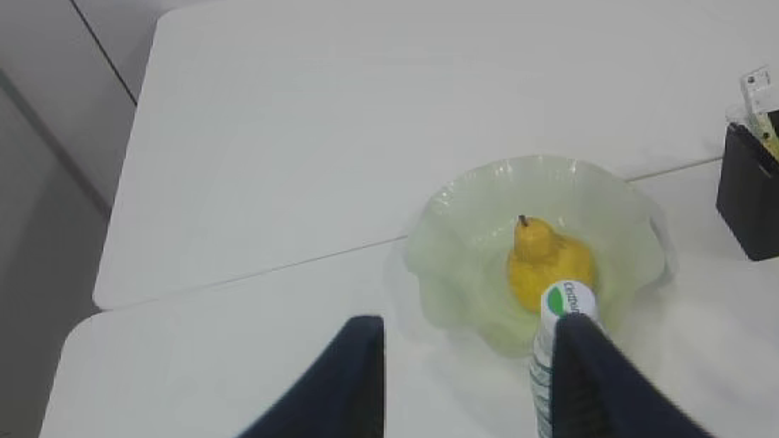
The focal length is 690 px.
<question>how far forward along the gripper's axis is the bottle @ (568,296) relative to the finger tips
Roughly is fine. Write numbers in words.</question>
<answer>twenty-four centimetres</answer>
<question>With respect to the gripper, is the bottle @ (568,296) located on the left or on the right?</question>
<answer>right</answer>
